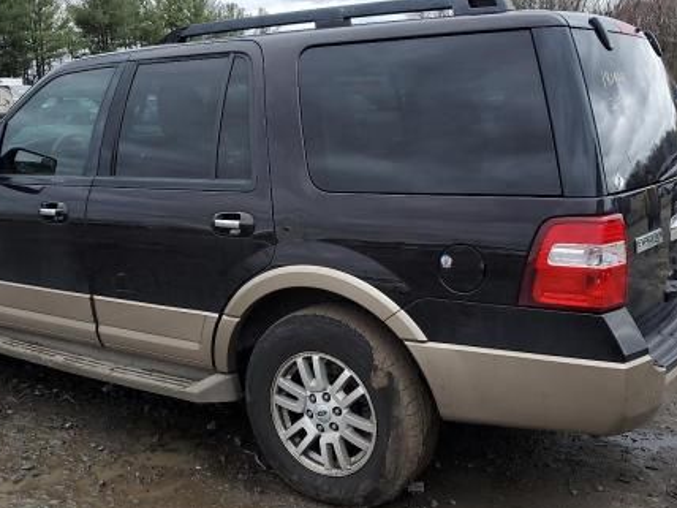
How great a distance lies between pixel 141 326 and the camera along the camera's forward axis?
3.67 meters

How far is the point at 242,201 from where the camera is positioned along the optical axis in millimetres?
3301

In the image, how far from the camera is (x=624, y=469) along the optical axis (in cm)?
361

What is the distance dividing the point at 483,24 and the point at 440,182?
0.59 m

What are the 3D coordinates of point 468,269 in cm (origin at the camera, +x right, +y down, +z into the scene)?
(46, 6, 281)

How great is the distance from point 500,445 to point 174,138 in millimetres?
2119

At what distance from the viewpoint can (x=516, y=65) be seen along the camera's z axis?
2796mm

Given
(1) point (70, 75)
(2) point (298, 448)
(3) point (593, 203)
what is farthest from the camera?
(1) point (70, 75)

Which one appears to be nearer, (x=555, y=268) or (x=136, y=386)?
(x=555, y=268)

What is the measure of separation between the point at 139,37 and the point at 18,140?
6410cm

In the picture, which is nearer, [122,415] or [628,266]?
[628,266]

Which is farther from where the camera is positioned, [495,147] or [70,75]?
[70,75]

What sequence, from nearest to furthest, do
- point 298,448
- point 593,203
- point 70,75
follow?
point 593,203 < point 298,448 < point 70,75

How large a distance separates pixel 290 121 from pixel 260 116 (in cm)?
16

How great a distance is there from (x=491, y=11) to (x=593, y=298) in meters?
1.18

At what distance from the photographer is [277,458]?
337 centimetres

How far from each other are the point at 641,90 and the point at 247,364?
6.53 feet

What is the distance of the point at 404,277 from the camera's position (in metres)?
2.93

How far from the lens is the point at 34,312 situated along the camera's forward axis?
409cm

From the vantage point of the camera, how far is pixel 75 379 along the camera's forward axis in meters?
4.77

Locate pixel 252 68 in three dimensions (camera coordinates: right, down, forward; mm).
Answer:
(-373, -799, 3398)

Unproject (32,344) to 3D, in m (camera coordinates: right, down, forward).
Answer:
(-1.63, 0.48, 4.15)

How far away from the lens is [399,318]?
9.69 feet
